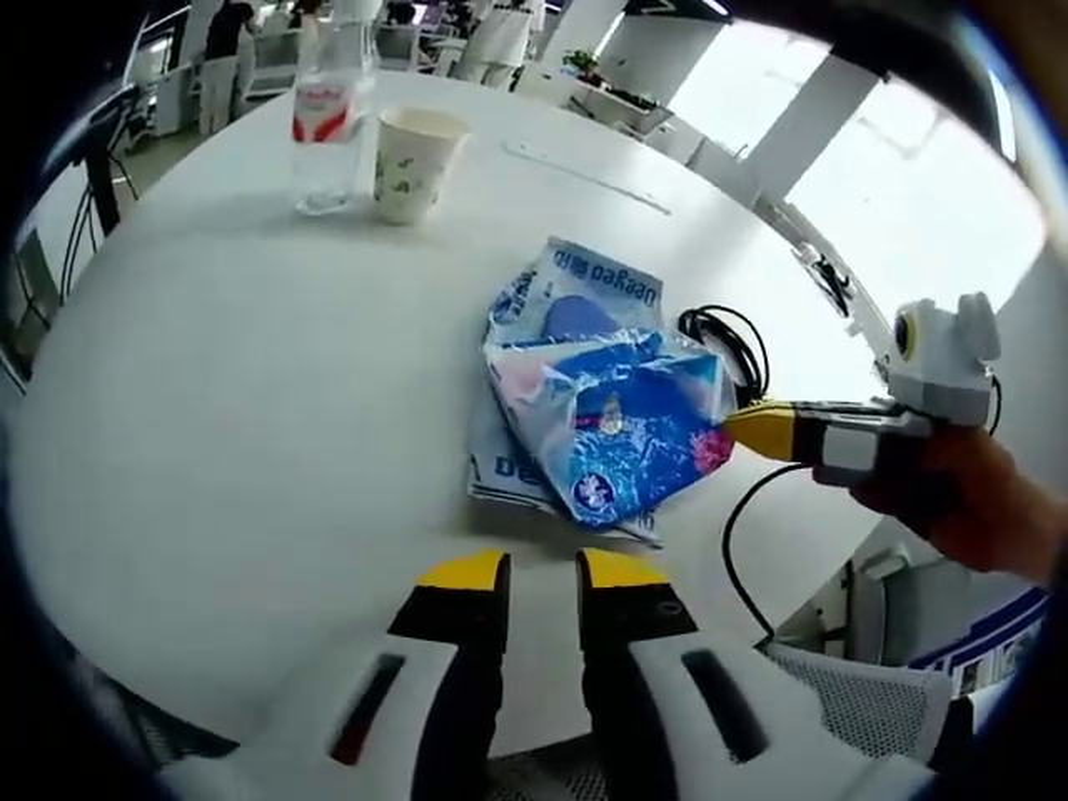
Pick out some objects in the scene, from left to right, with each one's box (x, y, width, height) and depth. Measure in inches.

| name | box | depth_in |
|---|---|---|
| paper cup | [374, 108, 97, 117] | 6.8 |
| blue plastic package | [484, 240, 250, 287] | 6.9 |
| gray mesh chair | [611, 107, 62, 37] | 90.7 |
| black coiled cable | [678, 304, 93, 105] | 12.3 |

